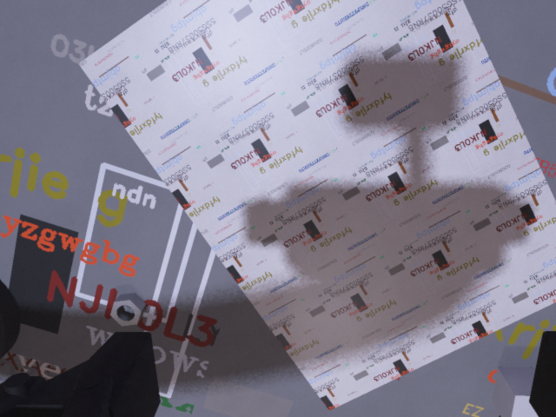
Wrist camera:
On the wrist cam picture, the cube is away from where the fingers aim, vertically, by 14.2 cm down.
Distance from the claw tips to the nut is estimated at 24.6 cm.
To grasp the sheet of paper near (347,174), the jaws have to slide right.
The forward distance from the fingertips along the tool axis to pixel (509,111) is 18.4 cm.
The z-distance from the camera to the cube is 30.6 cm.
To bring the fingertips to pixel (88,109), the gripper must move 14.4 cm left, 4.2 cm up and 18.6 cm forward.
